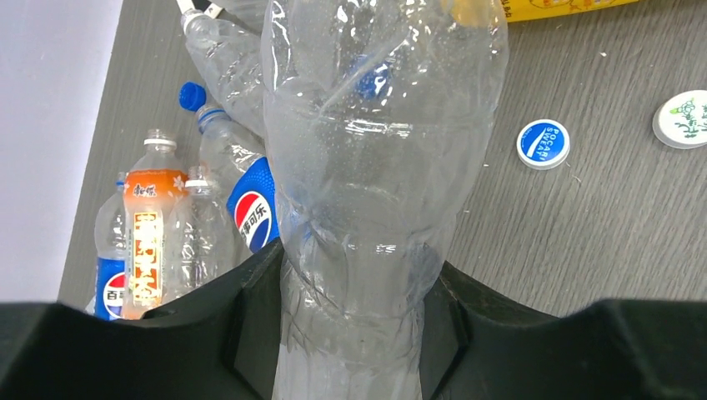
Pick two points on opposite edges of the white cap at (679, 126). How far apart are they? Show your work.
True size ≈ 2.9 cm
Edge pixels: (679, 94), (679, 148)
Size in pixels = 148 − 94 = 54 px
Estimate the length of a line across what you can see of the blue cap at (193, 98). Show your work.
True size ≈ 3.2 cm
Edge pixels: (193, 82), (193, 111)
Size in pixels = 111 − 82 = 29 px
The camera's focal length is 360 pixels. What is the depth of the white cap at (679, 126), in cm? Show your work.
Depth = focal length × true size ÷ size in pixels = 360 × 2.9 ÷ 54 = 19.3 cm
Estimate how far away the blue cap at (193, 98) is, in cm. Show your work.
Depth = focal length × true size ÷ size in pixels = 360 × 3.2 ÷ 29 = 39.7 cm
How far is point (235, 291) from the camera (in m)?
0.09
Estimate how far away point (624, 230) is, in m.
0.21
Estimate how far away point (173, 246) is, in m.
0.34
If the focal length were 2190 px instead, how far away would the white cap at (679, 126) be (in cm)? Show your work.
Depth = focal length × true size ÷ size in pixels = 2190 × 2.9 ÷ 54 = 117.6 cm
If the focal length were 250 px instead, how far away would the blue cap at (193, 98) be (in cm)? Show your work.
Depth = focal length × true size ÷ size in pixels = 250 × 3.2 ÷ 29 = 27.6 cm
